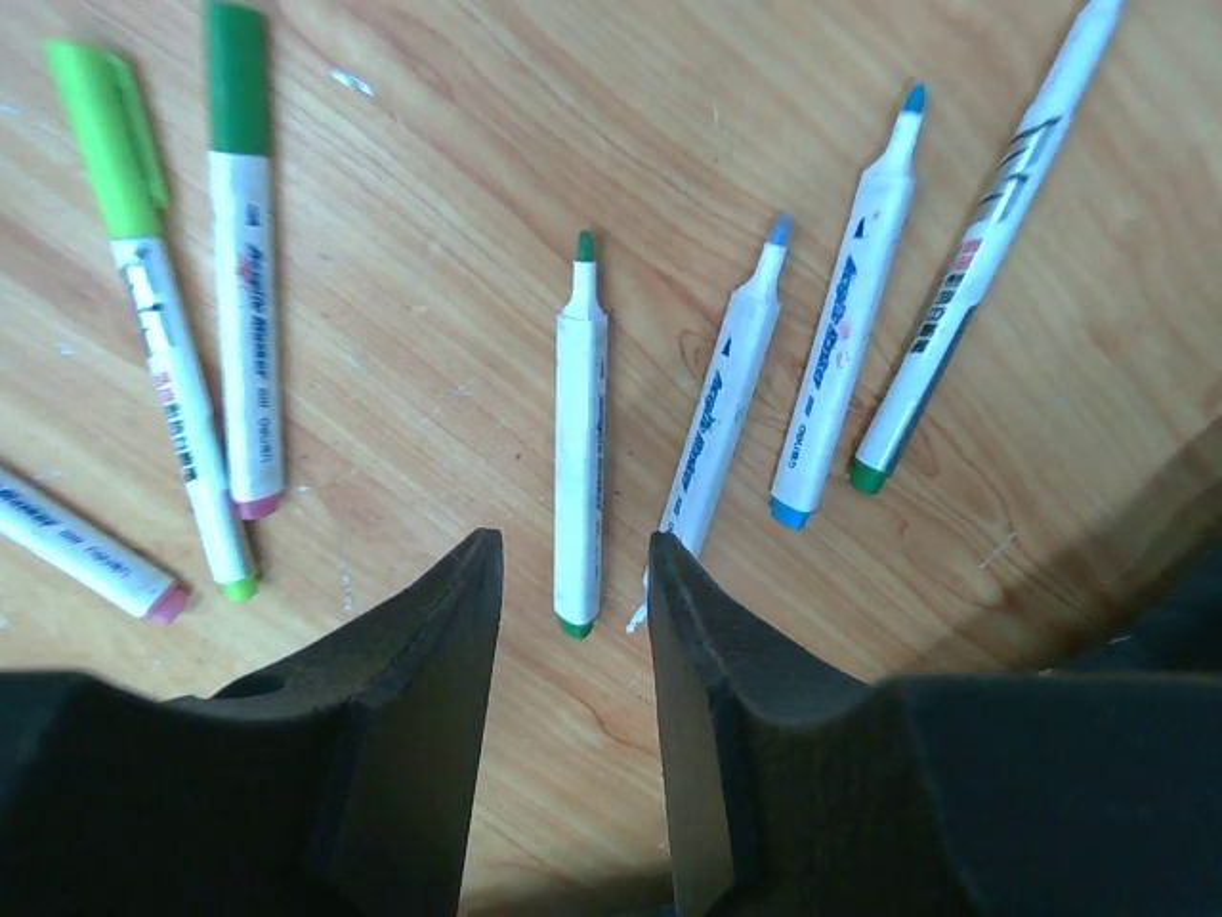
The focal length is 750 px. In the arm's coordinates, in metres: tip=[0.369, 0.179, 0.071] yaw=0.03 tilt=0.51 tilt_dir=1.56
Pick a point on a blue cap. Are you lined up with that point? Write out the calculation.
Blue cap: at (791, 516)
Where the gripper would land: (576, 463)
Gap right in the image ≈ 0.059 m
Gap up in the image ≈ -0.015 m
Image right, in the arm's axes = (cos(yaw), sin(yaw)) = (cos(0.03), sin(0.03)) = (1.000, 0.030)
Image up, in the arm's axes = (-sin(yaw), cos(yaw)) = (-0.030, 1.000)
Move = gap right × image right + gap up × image up = 0.059 × (1.000, 0.030) + (-0.015) × (-0.030, 1.000) = (0.059, -0.013) m
Target = tip + move = (0.369, 0.179) + (0.059, -0.013) = (0.428, 0.166) m
Length of the move = √(0.059² + (-0.013)²) = 0.060 m
Lined up (within 0.02 m)? 0.060 ≥ 0.02, so no
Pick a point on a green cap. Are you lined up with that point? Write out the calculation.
Green cap: at (100, 94)
Where the gripper would land: (576, 463)
Gap right in the image ≈ -0.103 m
Gap up in the image ≈ 0.088 m
Image right, in the arm's axes = (cos(yaw), sin(yaw)) = (cos(0.03), sin(0.03)) = (1.000, 0.030)
Image up, in the arm's axes = (-sin(yaw), cos(yaw)) = (-0.030, 1.000)
Move = gap right × image right + gap up × image up = -0.103 × (1.000, 0.030) + 0.088 × (-0.030, 1.000) = (-0.106, 0.085) m
Target = tip + move = (0.369, 0.179) + (-0.106, 0.085) = (0.263, 0.264) m
Length of the move = √((-0.106)² + 0.085²) = 0.136 m
Lined up (within 0.02 m)? 0.136 ≥ 0.02, so no
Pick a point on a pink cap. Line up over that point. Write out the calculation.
Pink cap: at (172, 602)
Where the gripper would land: (576, 463)
Gap right in the image ≈ -0.116 m
Gap up in the image ≈ -0.045 m
Image right, in the arm's axes = (cos(yaw), sin(yaw)) = (cos(0.03), sin(0.03)) = (1.000, 0.030)
Image up, in the arm's axes = (-sin(yaw), cos(yaw)) = (-0.030, 1.000)
Move = gap right × image right + gap up × image up = -0.116 × (1.000, 0.030) + (-0.045) × (-0.030, 1.000) = (-0.115, -0.048) m
Target = tip + move = (0.369, 0.179) + (-0.115, -0.048) = (0.254, 0.131) m
Length of the move = √((-0.115)² + (-0.048)²) = 0.125 m
Lined up before moving (within 0.02 m)? 0.125 ≥ 0.02, so no
